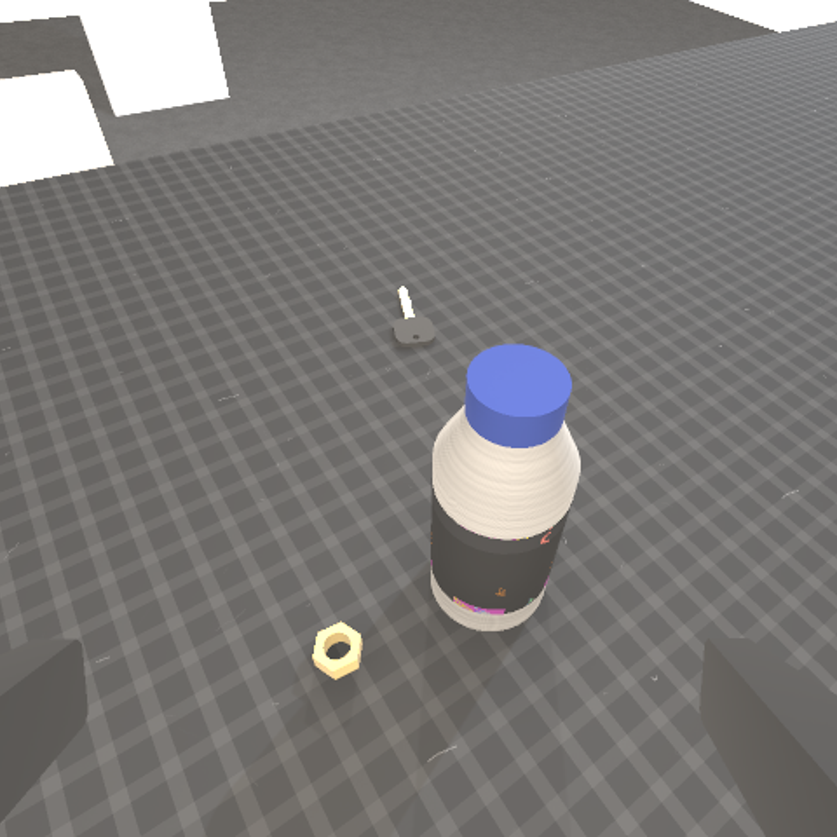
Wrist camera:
From the hand camera's perspective, the bottle at pixel column 503, row 489 is offset from the gripper centerline by 1.2 centimetres up.
The remaining forward travel before the fingers are even with the nut at pixel column 328, row 640 is 11.8 centimetres.
The arm's lateral step to align the jaws with point column 567, row 572 is 5.7 centimetres to the right.
Counting only the direction the gripper points, the bottle at pixel column 503, row 489 is ahead of the jaw tips by 7.7 centimetres.
